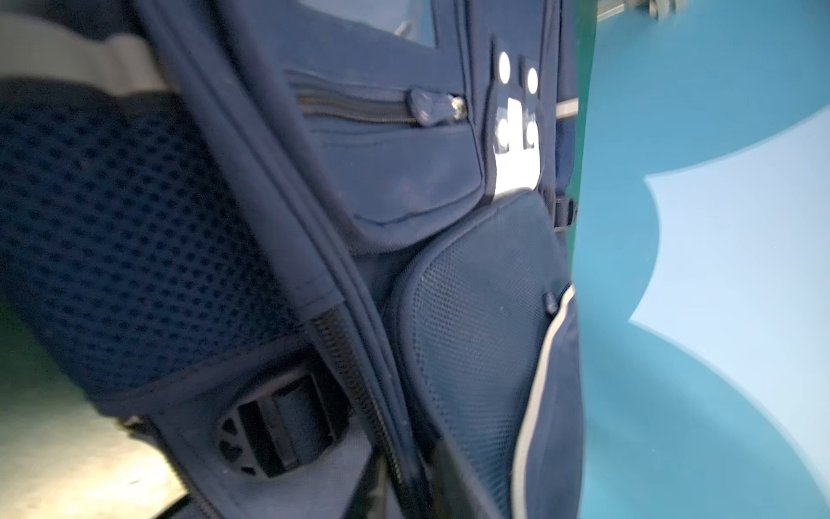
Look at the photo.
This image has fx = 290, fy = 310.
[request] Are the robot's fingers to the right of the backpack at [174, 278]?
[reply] Yes
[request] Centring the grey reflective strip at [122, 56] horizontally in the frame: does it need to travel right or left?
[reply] Right
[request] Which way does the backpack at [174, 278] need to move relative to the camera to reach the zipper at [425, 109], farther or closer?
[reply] Farther
